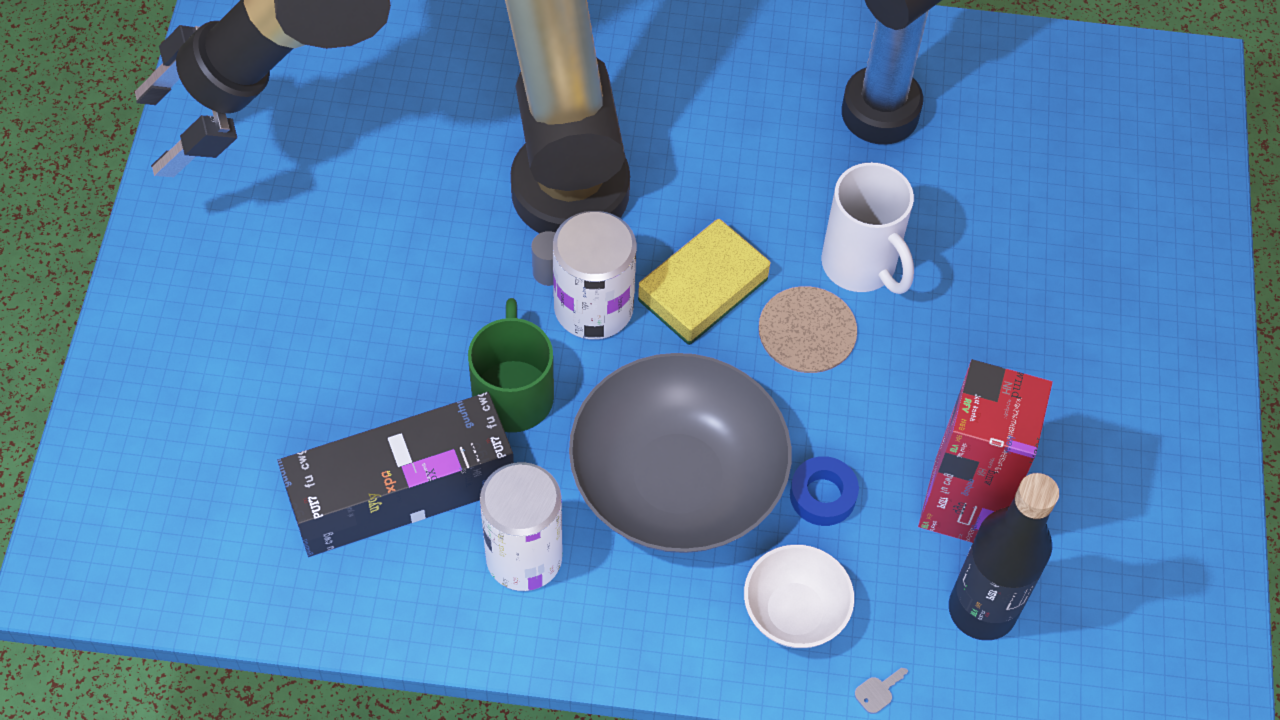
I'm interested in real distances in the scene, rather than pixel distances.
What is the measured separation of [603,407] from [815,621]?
0.870 ft

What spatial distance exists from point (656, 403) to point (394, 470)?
0.823 ft

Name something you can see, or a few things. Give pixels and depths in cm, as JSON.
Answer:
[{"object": "can", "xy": [594, 274], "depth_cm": 167.8}, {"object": "mug", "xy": [512, 367], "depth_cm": 175.1}]

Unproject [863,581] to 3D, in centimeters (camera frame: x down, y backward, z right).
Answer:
(19.2, -166.0, 19.3)

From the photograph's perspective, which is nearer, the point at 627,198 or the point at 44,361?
the point at 627,198

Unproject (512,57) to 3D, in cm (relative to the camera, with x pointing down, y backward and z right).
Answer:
(-30.5, -193.2, -12.8)

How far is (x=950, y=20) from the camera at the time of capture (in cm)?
197.2

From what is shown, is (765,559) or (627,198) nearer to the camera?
(765,559)

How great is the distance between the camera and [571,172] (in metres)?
1.740

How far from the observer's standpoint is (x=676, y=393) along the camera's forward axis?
1.726 meters

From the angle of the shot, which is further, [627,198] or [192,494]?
[627,198]

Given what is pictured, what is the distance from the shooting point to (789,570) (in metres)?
1.651

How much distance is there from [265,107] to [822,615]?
0.747 metres

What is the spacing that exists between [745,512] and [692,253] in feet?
0.862

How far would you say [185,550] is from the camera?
165.6 centimetres

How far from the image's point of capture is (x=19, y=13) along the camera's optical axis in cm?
305.8

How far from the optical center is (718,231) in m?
1.799

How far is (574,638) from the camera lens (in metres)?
1.627
